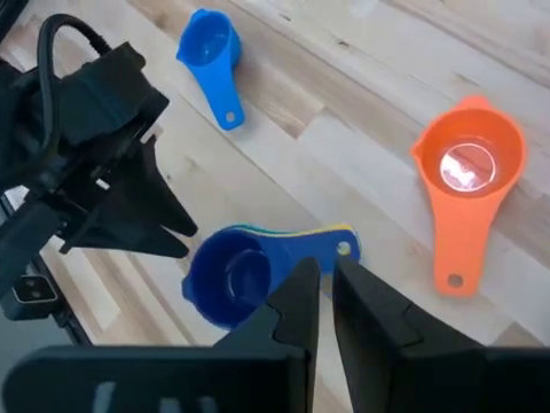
The depth of the surface at (x=110, y=24) exceeds that of the surface at (x=484, y=305) by 257 millimeters.
For the surface at (x=8, y=283) versus the surface at (x=226, y=161), closer to the camera is the surface at (x=8, y=283).
The real-world distance between the surface at (x=257, y=150) and the surface at (x=6, y=258) is approximately 240 millimeters.
